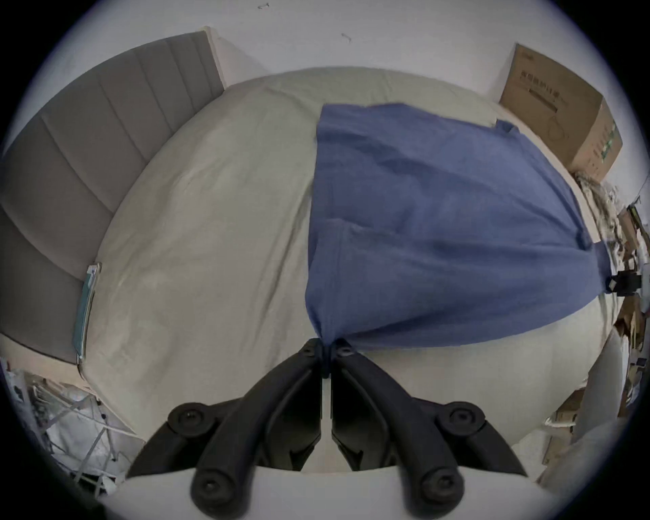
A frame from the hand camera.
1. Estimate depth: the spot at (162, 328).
13.4 centimetres
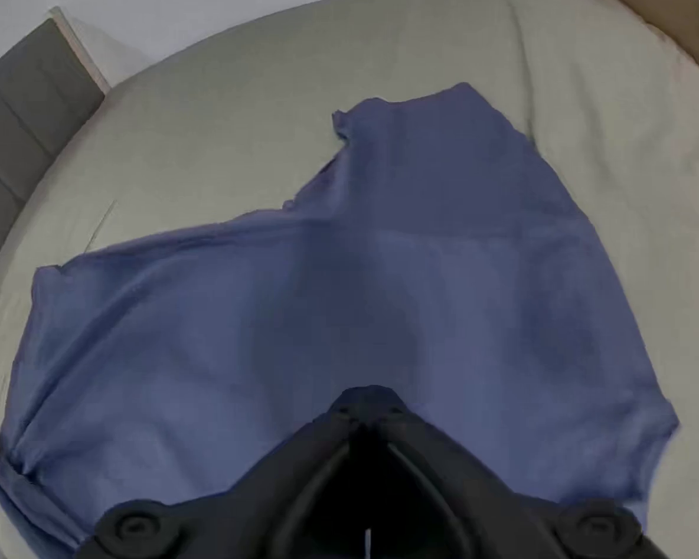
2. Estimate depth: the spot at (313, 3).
62.5 centimetres
